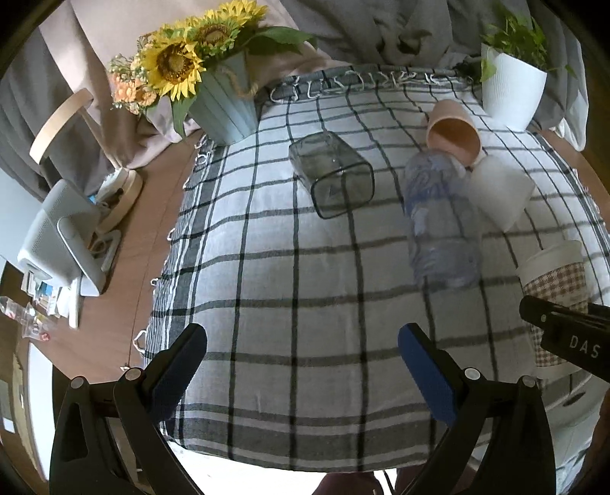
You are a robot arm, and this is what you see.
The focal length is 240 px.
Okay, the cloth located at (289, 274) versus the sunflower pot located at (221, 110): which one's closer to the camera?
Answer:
The nearer one is the cloth.
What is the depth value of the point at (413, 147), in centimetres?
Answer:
It's 27.4 centimetres away.
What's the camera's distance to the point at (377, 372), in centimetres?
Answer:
About 16.5 centimetres from the camera.
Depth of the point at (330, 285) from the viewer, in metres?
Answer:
It's 0.212 metres away.
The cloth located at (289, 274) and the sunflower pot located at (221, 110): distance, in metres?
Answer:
Best guess: 0.301 metres.
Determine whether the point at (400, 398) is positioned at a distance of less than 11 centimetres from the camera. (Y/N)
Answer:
N
